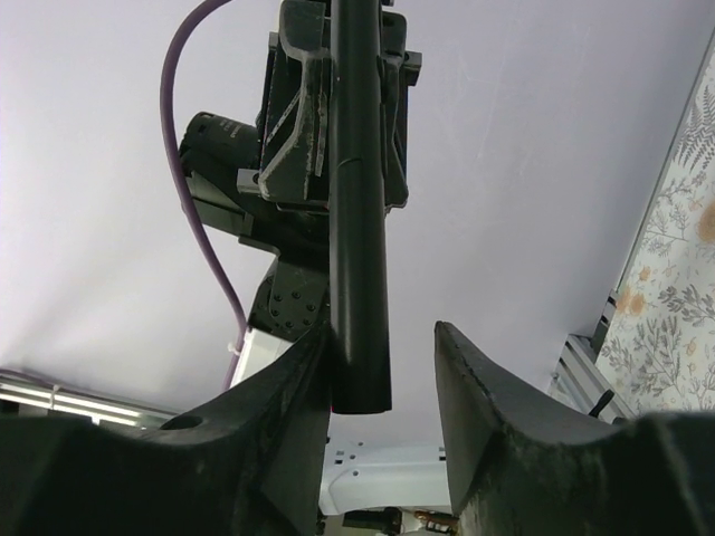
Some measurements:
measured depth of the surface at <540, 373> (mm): 764
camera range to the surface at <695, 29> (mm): 601
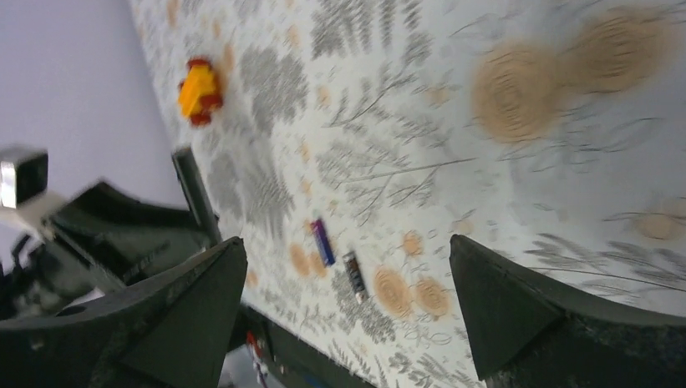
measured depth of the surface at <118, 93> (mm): 786
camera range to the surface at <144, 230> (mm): 312
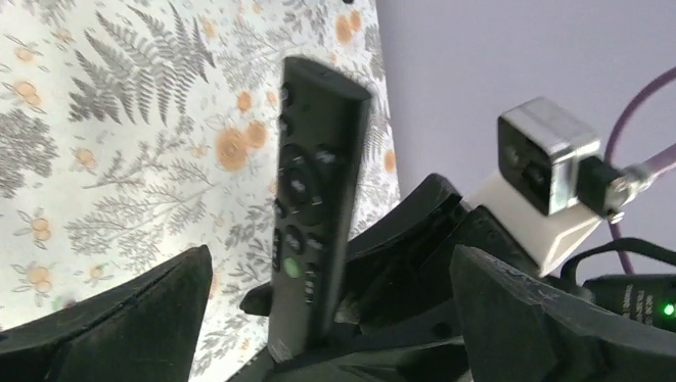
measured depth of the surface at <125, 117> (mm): 368
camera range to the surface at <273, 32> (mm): 516
